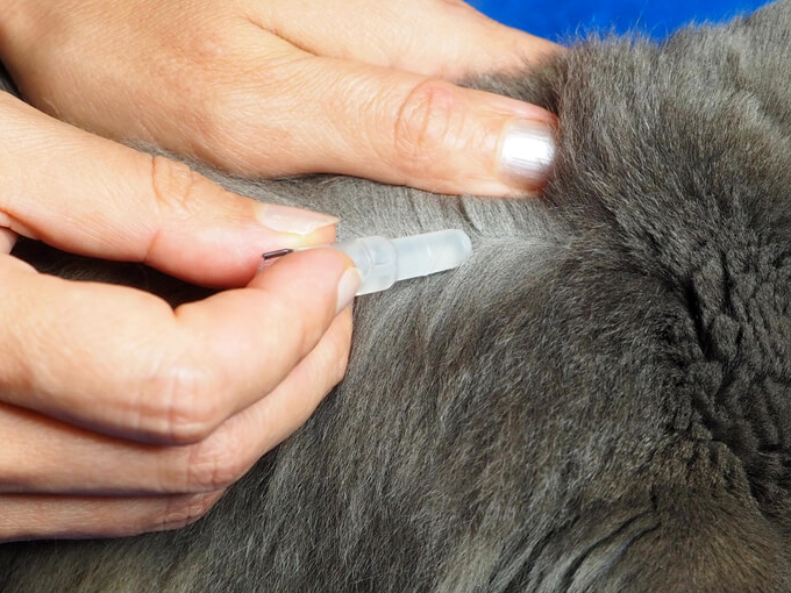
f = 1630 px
- the transparent plastic tube camera range: 33.1 cm.
- the spot at pixel 746,284 depth estimate: 32.7 cm.
- camera depth of the spot at pixel 284,90: 34.9 cm.
- the spot at pixel 442,150 depth value: 34.2 cm.
- the spot at pixel 668,568 camera range: 30.4 cm.
